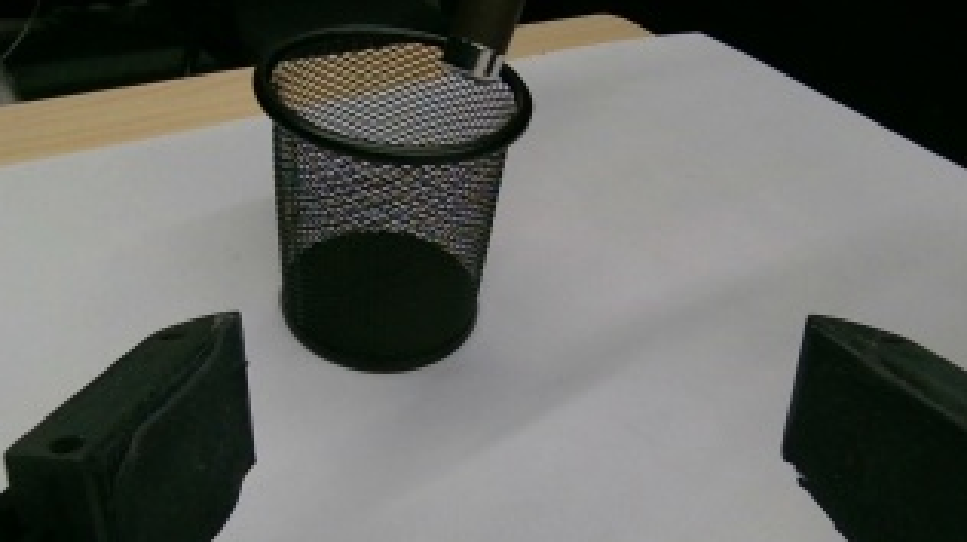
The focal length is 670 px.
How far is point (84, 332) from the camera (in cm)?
24.9
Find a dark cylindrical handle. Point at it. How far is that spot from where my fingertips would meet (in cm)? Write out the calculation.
Where the fingertips would meet: pixel (537, 387), depth ≈ 11.2 cm
Dark cylindrical handle: pixel (488, 13), depth ≈ 19.2 cm
Forward = object depth - fingertip depth = 19.2 - 11.2 = 8.0 cm
Right of the fingertips ≈ -0.7 cm
Down from the fingertips ≈ -10.4 cm
Total distance = sqrt(forward^2 + right^2 + down^2) = sqrt(8.0^2 + (-0.7)^2 + (-10.4)^2) = 13.1 cm
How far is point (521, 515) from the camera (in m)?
0.224
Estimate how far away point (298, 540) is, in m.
0.205
